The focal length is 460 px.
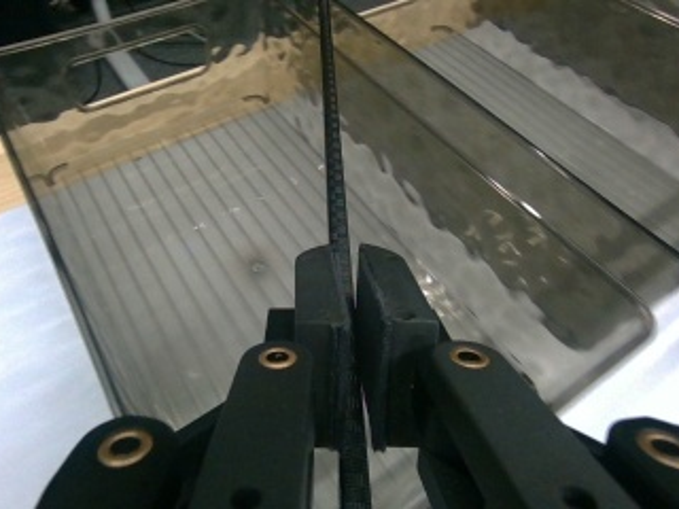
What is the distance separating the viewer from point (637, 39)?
0.290 m

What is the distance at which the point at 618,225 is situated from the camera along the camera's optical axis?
0.588 ft

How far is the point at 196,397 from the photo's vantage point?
0.198 metres

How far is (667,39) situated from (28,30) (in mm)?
1421

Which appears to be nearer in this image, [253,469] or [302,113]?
[253,469]

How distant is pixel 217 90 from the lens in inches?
11.62

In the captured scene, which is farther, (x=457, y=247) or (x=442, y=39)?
(x=442, y=39)

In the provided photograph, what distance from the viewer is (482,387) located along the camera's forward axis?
6.5 cm

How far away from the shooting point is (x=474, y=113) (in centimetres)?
21.1

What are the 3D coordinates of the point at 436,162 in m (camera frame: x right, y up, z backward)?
(0.041, 0.040, -0.204)

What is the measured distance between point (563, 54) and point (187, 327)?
0.310 meters

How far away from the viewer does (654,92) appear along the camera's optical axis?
29.6 centimetres

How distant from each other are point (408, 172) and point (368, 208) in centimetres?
4.7

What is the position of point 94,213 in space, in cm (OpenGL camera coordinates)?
(-13.9, 2.3, -25.0)

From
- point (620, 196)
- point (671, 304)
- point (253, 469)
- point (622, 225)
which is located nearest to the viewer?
point (253, 469)

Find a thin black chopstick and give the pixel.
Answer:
(332, 160)

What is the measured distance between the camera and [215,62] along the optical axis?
0.282m

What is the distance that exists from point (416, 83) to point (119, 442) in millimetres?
214
